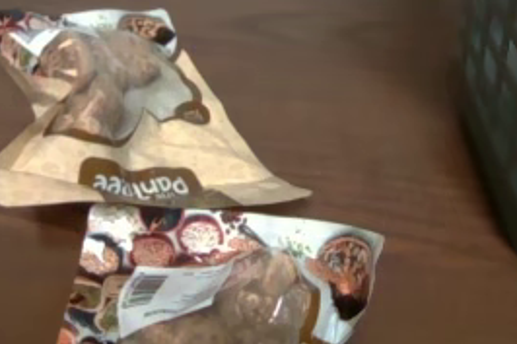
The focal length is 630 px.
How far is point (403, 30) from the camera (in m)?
0.55
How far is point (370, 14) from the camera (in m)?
0.57
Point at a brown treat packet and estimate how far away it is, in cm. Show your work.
Location: (216, 296)
Endpoints: (64, 316), (351, 332)
Apparent span = √((351 − 64)² + (332 − 316)²) = 287 px
True span ≈ 12.1 cm
Depth = focal length × true span / apparent span = 630 × 12.1 / 287 = 26.6 cm
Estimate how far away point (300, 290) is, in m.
0.25
